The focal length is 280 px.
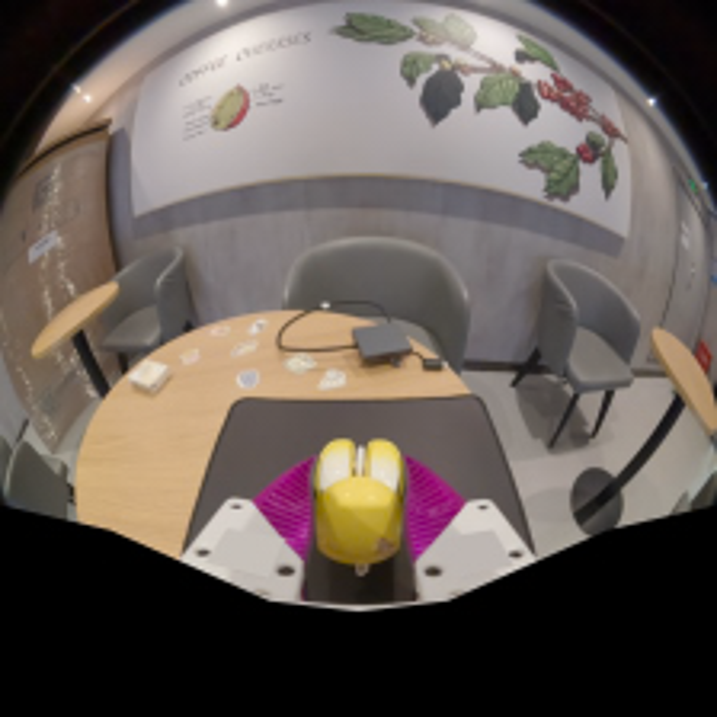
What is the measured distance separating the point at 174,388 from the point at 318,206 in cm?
111.8

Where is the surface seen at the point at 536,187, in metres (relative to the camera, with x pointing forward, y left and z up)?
(0.919, -0.830, 0.798)

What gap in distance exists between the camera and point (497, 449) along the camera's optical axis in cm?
25.8

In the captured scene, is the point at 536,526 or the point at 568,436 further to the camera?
the point at 568,436

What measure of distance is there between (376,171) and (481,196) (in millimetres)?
497

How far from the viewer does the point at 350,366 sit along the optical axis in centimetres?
38.0

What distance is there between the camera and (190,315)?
1.522 m

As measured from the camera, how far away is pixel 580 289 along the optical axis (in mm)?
1119

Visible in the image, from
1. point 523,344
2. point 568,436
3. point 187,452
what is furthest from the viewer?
point 523,344

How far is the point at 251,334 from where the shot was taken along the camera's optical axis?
1.475 ft

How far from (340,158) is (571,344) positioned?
1.251m

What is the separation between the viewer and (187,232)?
126.0cm

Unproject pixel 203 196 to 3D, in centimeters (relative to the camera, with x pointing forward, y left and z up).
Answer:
(112.9, 82.7, 85.3)

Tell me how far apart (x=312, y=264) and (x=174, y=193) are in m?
1.030

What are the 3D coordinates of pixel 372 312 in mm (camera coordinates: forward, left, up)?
(1079, -54, 176)

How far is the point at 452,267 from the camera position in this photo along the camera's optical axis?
3.078 ft

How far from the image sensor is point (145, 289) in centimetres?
136.9

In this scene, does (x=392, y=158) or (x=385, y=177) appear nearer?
(x=392, y=158)

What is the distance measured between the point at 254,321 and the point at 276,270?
3.339ft

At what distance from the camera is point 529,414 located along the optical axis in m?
1.334

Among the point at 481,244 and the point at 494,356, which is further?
the point at 494,356

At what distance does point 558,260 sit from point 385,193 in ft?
3.091

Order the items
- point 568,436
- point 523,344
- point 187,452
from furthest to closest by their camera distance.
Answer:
1. point 523,344
2. point 568,436
3. point 187,452
